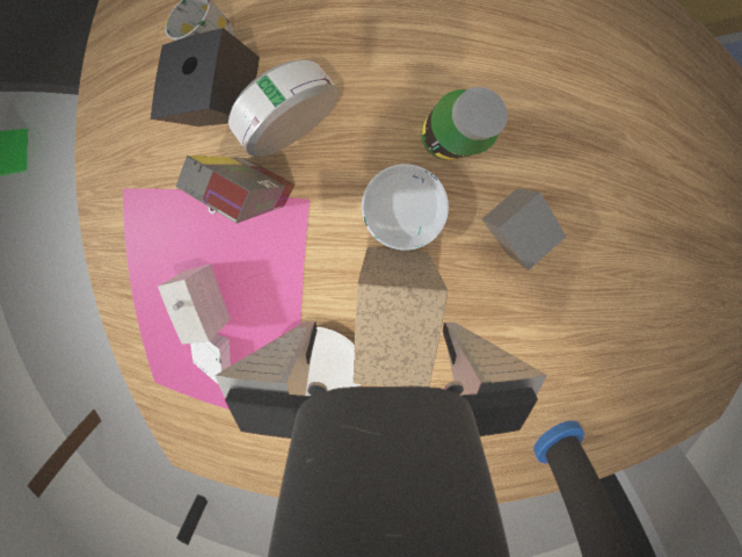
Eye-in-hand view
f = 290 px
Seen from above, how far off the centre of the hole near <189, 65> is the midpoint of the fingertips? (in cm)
22.0 cm.
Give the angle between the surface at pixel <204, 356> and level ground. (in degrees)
23°.
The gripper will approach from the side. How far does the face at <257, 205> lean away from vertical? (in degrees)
0°.
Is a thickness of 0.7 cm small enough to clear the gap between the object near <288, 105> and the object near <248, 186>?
Yes.
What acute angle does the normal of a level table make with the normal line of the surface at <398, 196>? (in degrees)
0°.
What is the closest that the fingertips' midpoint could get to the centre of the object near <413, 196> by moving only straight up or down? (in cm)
3.8 cm.
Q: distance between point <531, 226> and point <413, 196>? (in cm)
10.6 cm.
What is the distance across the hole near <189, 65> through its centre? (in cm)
1.6 cm.
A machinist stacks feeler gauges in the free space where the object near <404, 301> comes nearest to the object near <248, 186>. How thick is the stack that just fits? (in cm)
8.7 cm.
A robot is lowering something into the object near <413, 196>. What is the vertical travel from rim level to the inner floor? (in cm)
1.6 cm.
